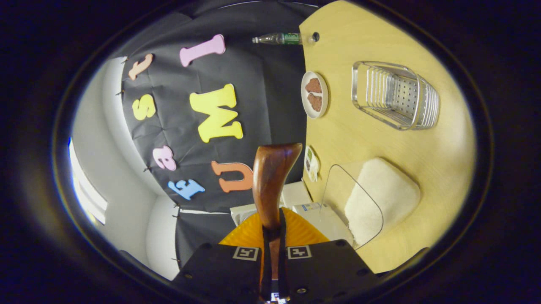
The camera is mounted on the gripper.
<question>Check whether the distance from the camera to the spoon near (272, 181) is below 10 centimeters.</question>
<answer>yes</answer>
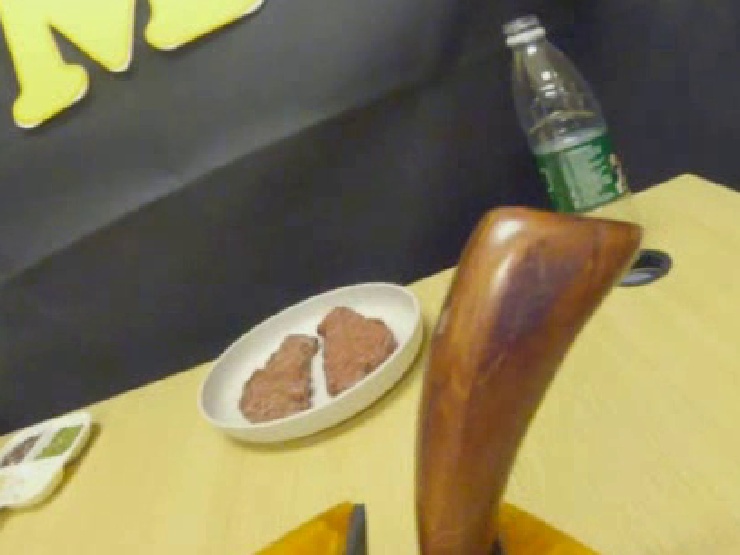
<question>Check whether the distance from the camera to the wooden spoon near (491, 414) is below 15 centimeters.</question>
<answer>yes</answer>
